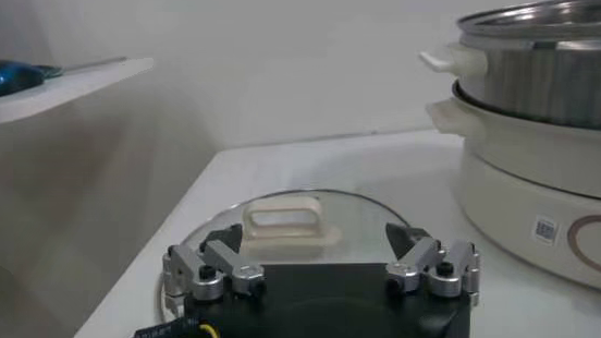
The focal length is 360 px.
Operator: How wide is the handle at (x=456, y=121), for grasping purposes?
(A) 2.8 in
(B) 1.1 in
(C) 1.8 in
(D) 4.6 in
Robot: B
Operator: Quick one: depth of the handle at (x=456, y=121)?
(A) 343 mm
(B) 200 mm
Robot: A
